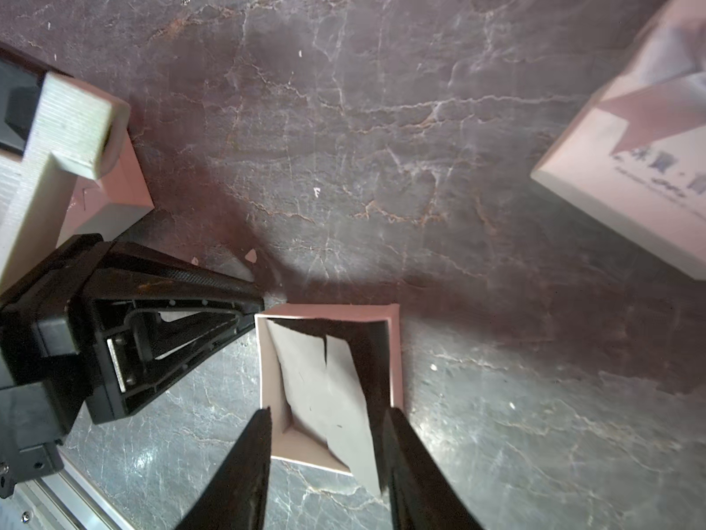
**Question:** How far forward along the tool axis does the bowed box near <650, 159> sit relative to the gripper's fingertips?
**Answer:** 5.1 cm

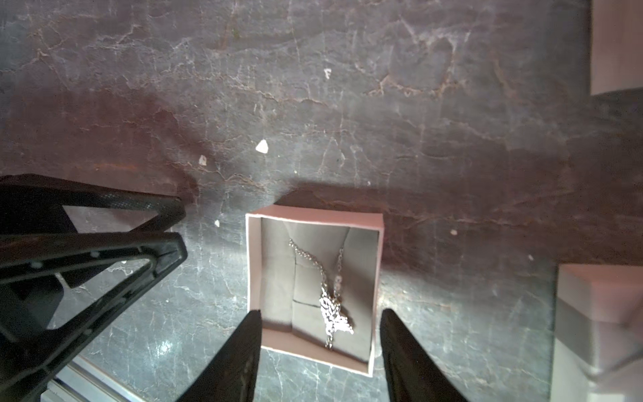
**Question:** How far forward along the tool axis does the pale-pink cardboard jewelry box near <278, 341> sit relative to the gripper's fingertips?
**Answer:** 1.9 cm

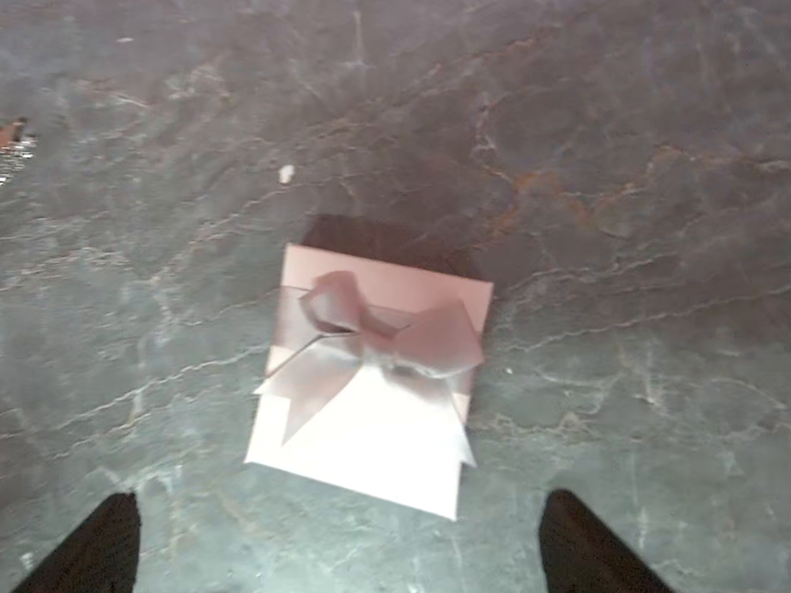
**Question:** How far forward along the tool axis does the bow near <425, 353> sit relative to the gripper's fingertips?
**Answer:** 6.9 cm

